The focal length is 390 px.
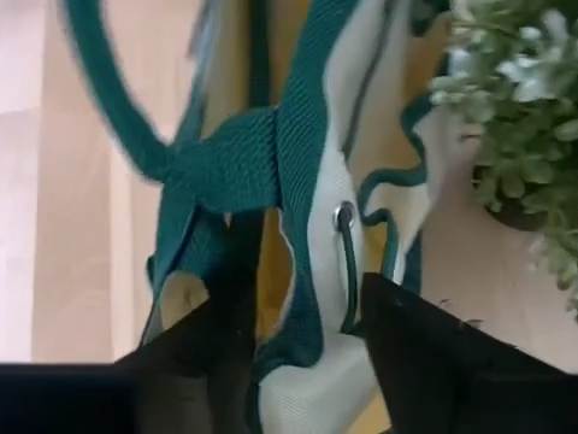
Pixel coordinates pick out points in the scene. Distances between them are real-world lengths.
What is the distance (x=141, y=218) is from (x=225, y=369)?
7.56 inches

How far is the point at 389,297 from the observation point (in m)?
0.089

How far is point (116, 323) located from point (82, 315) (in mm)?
21

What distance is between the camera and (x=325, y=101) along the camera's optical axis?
0.276 ft

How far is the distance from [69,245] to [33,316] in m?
0.046

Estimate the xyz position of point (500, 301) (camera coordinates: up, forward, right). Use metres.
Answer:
(-0.049, 0.229, 0.122)

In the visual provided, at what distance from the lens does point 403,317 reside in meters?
0.079

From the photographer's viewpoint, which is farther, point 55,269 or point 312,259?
point 55,269

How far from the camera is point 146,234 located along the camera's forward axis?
0.236m

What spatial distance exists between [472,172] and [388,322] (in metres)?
0.196

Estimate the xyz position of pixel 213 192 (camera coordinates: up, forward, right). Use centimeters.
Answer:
(0.5, 8.5, -1.7)

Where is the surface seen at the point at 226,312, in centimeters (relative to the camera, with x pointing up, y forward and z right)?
(-1.9, 7.7, -1.2)

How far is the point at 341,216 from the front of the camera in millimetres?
90

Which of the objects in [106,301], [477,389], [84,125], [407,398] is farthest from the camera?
[84,125]

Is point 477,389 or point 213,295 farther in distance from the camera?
point 213,295

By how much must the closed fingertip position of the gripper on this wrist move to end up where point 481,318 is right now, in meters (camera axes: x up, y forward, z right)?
(-0.038, 0.117, 0.105)

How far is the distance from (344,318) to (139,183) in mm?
189

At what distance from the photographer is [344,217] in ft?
0.297

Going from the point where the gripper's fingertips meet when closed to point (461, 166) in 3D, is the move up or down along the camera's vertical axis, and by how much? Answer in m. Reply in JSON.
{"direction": "up", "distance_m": 0.052}

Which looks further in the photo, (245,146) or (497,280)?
(497,280)

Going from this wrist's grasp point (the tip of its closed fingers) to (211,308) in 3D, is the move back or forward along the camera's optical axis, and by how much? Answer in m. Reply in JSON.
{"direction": "back", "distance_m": 0.031}

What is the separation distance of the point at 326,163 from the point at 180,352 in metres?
0.048

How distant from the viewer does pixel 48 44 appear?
0.894ft

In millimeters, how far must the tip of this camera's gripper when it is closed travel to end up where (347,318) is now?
16

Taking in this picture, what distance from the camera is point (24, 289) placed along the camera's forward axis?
22.6 centimetres

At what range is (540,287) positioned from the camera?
232 millimetres

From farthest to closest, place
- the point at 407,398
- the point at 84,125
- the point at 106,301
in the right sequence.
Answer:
the point at 84,125, the point at 106,301, the point at 407,398
